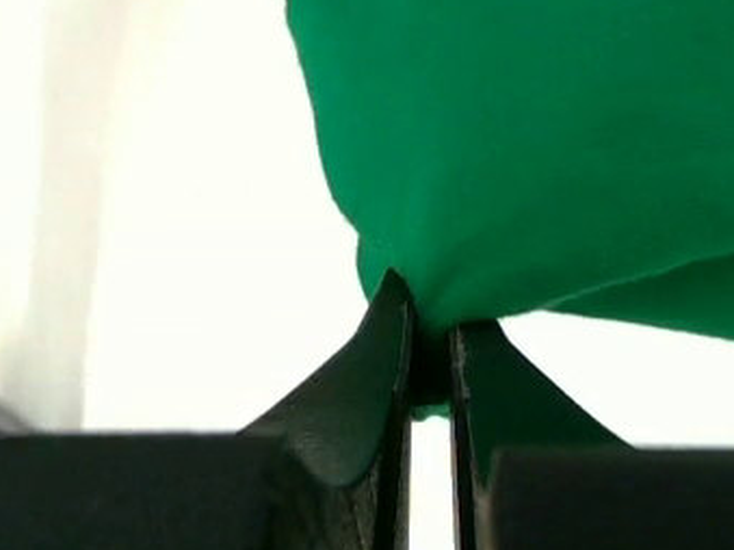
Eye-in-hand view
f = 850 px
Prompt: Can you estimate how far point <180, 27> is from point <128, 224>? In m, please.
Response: 0.111 m.

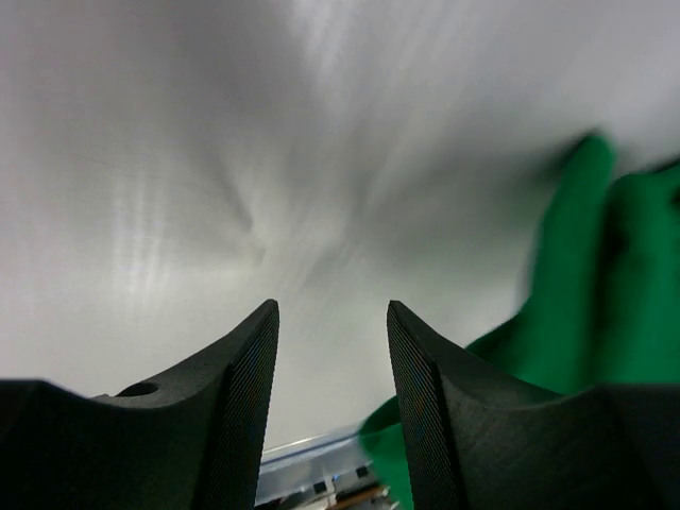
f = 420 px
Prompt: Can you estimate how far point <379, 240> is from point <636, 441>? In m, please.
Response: 0.144 m.

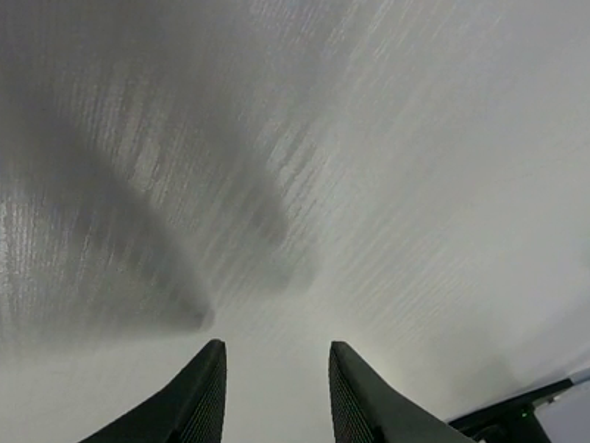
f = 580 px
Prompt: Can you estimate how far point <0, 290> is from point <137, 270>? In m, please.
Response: 0.025 m.

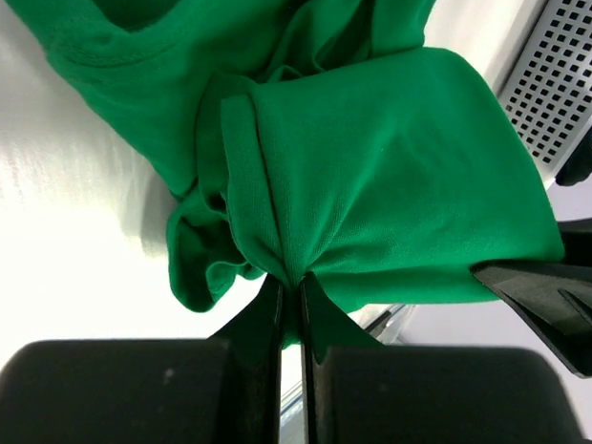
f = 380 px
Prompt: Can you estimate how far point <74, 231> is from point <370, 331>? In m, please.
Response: 0.605 m.

